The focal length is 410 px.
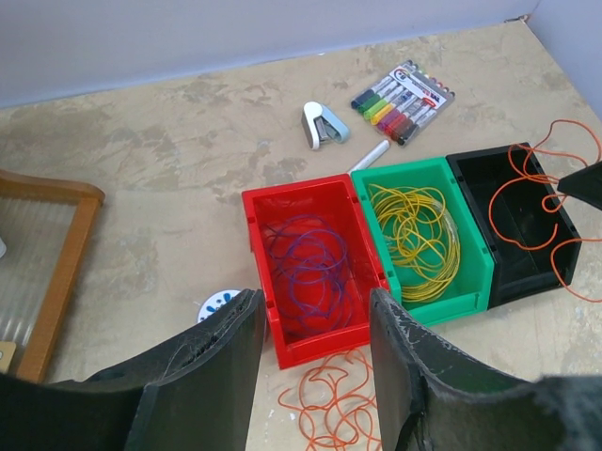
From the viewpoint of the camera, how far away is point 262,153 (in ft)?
1.78

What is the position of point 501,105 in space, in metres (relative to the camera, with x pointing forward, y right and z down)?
(0.618, 0.321, -0.191)

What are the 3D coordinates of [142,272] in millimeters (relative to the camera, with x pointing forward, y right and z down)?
(465, -175, 52)

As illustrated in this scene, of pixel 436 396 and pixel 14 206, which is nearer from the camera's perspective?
pixel 436 396

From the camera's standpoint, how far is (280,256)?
47.6cm

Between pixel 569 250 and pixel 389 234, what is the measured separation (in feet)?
0.68

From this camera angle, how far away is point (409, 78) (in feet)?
1.99

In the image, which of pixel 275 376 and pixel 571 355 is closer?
pixel 275 376

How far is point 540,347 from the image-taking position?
457mm

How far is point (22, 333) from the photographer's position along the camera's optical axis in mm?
426

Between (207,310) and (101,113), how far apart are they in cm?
33.1

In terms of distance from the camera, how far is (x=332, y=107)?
0.59 metres

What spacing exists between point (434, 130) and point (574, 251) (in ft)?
0.84

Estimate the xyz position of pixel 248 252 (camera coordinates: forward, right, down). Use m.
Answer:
(0.484, -0.060, 0.032)

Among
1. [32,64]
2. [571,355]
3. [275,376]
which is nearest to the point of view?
[275,376]

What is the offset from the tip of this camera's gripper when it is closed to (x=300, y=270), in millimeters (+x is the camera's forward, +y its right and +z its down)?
(323, -5, 25)

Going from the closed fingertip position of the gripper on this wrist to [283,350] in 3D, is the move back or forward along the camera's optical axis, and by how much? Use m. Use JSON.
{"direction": "forward", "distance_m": 0.244}

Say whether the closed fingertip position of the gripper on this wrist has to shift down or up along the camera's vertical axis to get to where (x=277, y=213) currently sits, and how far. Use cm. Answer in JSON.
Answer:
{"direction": "up", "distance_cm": 3.9}

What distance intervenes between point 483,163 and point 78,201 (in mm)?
479

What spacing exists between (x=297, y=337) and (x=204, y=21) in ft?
1.36

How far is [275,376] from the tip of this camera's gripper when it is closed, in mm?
311

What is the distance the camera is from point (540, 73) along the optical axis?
657 millimetres

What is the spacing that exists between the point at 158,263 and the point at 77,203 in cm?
11.7

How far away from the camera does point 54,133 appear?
532 mm

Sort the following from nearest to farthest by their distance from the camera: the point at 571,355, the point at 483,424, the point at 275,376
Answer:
the point at 483,424
the point at 275,376
the point at 571,355

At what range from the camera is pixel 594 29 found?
628 millimetres

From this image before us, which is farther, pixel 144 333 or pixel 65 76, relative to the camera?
pixel 65 76
